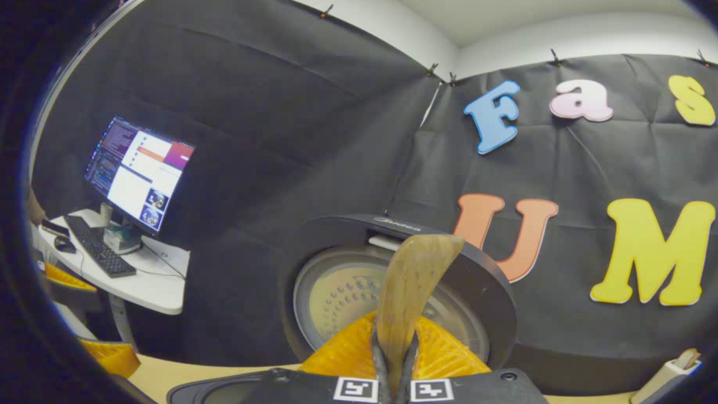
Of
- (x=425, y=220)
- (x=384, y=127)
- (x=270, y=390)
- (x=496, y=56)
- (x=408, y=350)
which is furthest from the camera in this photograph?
(x=496, y=56)

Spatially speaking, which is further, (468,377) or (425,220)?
(425,220)

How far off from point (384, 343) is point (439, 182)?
951 millimetres

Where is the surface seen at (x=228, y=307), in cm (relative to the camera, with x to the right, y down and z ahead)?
(-55.2, 47.4, 87.2)

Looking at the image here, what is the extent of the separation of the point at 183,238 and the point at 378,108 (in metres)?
1.084

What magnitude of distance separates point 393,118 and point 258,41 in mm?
862

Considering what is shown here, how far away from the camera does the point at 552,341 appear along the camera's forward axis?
0.406 meters

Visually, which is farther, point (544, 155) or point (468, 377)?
point (544, 155)

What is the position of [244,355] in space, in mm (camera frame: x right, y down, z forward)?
(-534, 737, 843)

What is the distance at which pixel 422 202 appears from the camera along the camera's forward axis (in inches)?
38.28

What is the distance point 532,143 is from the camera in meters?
0.728

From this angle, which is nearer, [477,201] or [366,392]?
[366,392]

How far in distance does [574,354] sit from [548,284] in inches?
9.50

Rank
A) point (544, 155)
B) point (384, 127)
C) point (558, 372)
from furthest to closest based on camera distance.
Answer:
point (384, 127)
point (544, 155)
point (558, 372)

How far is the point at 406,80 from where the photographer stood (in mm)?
1161

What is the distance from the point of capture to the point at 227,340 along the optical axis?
84.9 cm

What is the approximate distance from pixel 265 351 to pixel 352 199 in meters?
0.823

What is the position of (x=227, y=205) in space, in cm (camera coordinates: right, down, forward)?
(-52.8, 0.6, 93.7)

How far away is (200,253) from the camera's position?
915 millimetres

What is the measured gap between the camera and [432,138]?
110.2cm

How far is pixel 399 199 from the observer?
3.473ft

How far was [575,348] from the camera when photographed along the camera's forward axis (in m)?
0.343

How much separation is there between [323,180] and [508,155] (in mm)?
694
